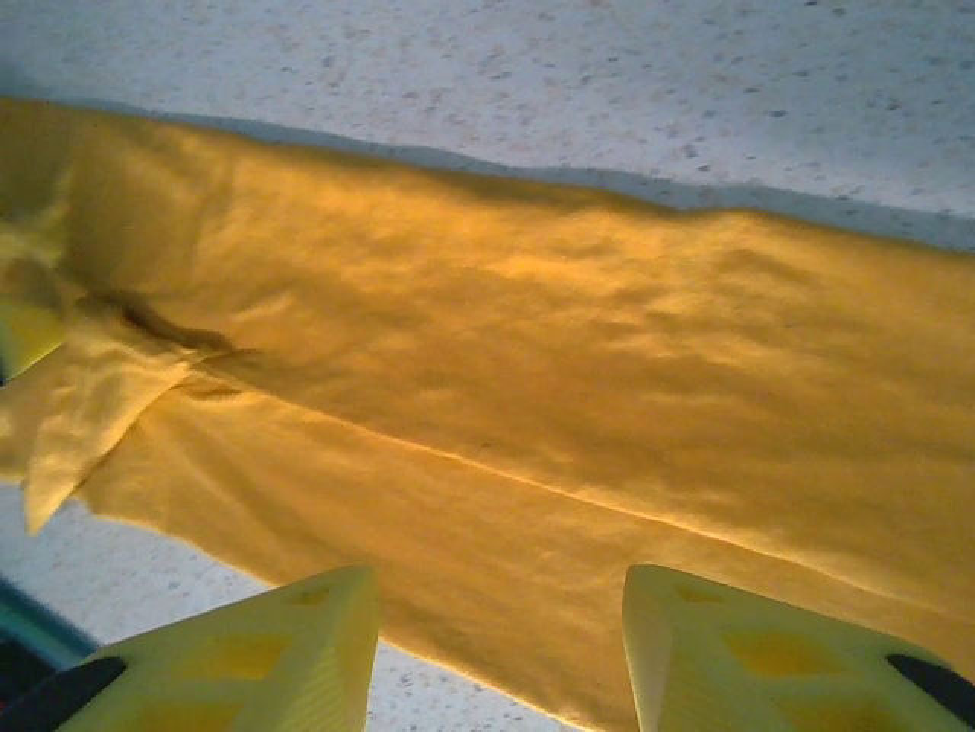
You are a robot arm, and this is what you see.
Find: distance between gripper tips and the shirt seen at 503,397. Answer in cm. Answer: 14.1 centimeters
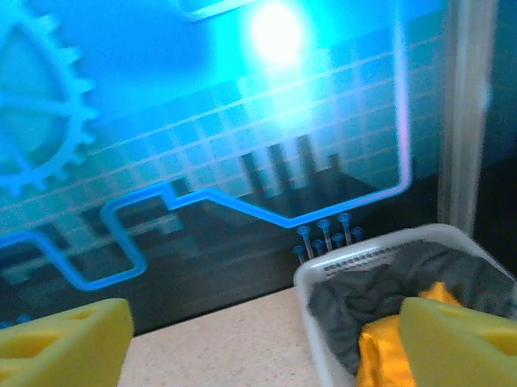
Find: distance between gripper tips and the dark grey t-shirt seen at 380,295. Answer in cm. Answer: 41.7 centimeters
